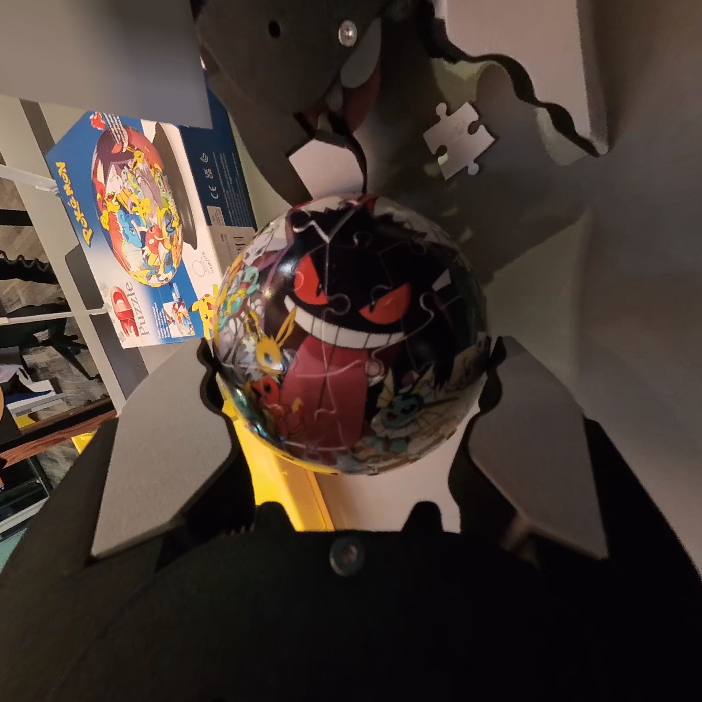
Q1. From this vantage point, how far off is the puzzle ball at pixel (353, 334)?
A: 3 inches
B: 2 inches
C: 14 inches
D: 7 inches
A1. A

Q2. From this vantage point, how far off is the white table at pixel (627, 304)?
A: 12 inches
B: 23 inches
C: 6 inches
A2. C

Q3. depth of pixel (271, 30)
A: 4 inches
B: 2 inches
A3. A

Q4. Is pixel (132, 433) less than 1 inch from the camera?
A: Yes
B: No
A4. B

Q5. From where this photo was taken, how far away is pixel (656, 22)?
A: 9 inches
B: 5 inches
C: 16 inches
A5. B

